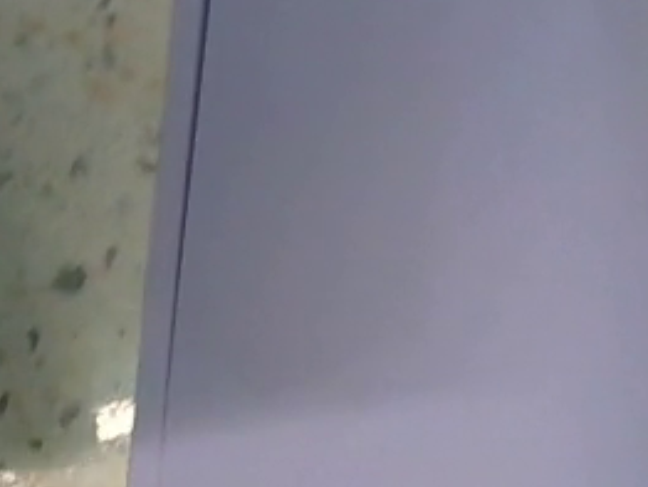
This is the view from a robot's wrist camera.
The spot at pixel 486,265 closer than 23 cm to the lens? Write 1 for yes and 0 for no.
1
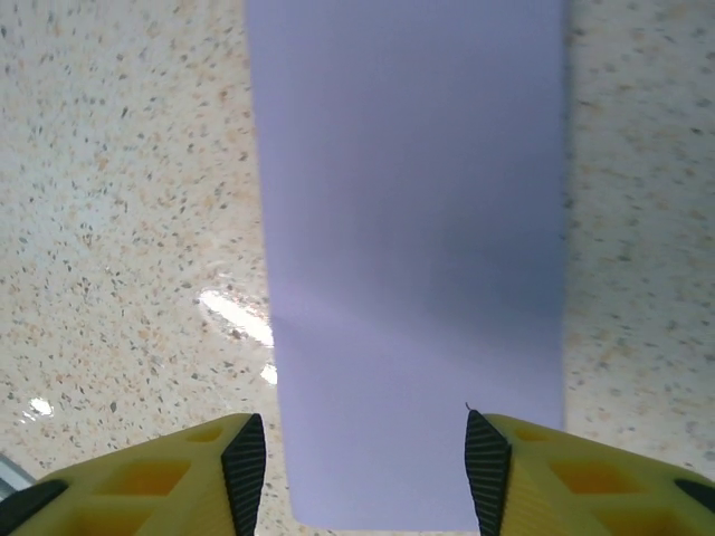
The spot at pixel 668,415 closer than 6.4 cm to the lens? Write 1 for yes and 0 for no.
0
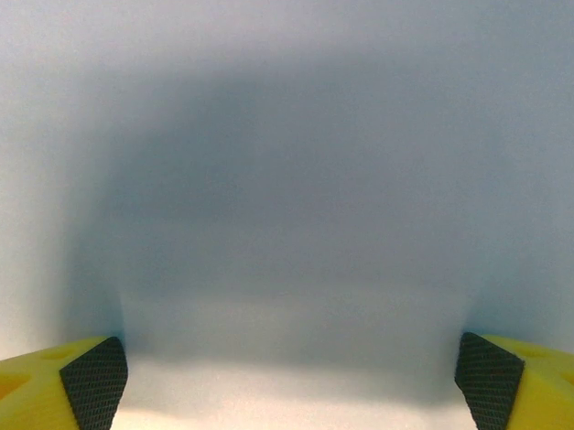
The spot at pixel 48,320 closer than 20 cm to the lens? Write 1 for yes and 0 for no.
1
